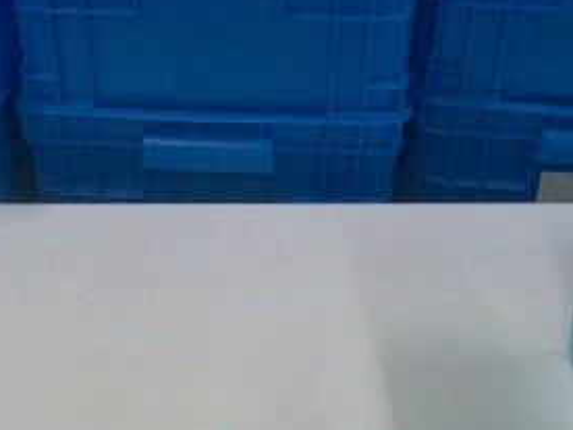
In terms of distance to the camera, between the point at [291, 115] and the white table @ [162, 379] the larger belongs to the point at [291, 115].
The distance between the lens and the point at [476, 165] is 71.8 cm.
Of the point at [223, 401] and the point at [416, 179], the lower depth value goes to the point at [223, 401].
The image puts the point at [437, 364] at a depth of 48.4 cm.
